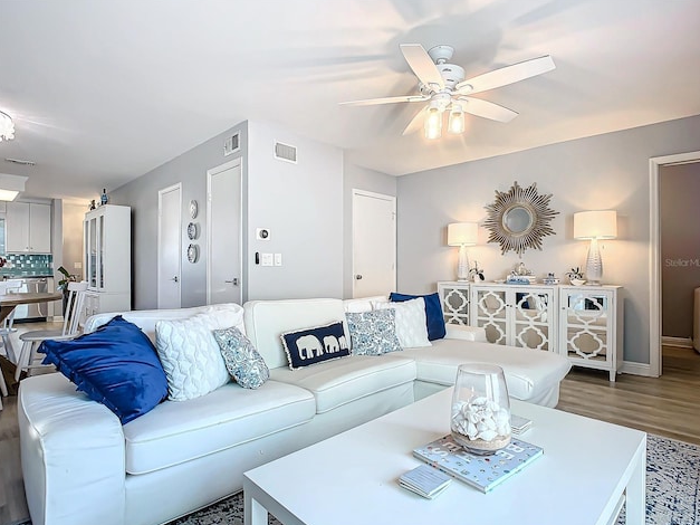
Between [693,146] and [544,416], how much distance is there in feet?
11.1

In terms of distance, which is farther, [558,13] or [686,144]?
[686,144]

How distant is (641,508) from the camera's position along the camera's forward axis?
5.02 feet

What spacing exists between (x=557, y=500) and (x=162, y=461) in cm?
140

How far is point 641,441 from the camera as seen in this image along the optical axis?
151 cm

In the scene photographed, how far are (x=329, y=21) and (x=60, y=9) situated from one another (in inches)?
54.2

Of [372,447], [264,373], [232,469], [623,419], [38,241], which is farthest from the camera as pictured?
[38,241]

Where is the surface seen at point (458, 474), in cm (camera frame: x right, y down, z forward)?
(34, 66, 125)

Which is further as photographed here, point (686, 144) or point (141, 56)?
point (686, 144)

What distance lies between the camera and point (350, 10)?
203 centimetres

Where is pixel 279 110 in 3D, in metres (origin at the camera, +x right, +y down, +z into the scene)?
(-0.59, -1.28, 3.37)

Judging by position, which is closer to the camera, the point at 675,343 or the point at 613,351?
the point at 613,351

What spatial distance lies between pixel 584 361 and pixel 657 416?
1.05 meters

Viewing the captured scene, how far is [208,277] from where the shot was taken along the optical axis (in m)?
4.22

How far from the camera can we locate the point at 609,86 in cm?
295

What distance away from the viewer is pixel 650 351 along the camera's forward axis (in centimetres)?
386

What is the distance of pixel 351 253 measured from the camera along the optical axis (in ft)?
16.9

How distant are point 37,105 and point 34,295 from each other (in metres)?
1.90

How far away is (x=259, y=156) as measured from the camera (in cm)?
370

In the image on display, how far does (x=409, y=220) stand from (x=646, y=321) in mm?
3004

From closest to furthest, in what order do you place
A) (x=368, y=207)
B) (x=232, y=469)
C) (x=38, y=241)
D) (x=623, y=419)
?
(x=232, y=469) → (x=623, y=419) → (x=368, y=207) → (x=38, y=241)

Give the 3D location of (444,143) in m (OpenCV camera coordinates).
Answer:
(1.03, -1.29, 4.35)

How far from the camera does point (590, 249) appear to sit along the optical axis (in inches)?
160
